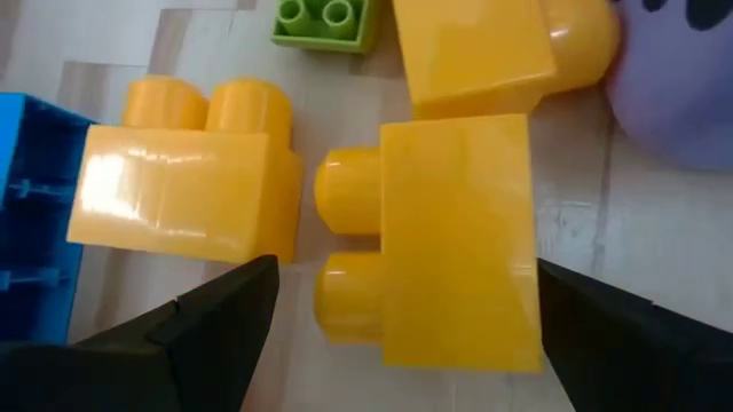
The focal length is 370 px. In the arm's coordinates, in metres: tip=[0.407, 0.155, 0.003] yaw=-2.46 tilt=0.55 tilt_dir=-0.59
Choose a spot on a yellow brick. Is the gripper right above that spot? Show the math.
Yellow brick: at (447, 245)
Going straight down, the gripper lands at: (403, 270)
Error right in the picture ≈ 0.013 m
Error up in the picture ≈ 0.006 m
Picture right, in the arm's axes = (cos(yaw), sin(yaw)) = (cos(-2.46), sin(-2.46)) = (-0.777, -0.630)
Picture up, in the arm's axes = (-sin(yaw), cos(yaw)) = (0.630, -0.777)
Move = error right × picture right + error up × picture up = 0.013 × (-0.777, -0.630) + 0.006 × (0.630, -0.777) = (-0.006, -0.013) m
New position = tip + move = (0.407, 0.155) + (-0.006, -0.013) = (0.401, 0.142) m
Distance to move = √((-0.006)² + (-0.013)²) = 0.014 m
Lined up (within 0.02 m)? 0.014 < 0.02, so yes
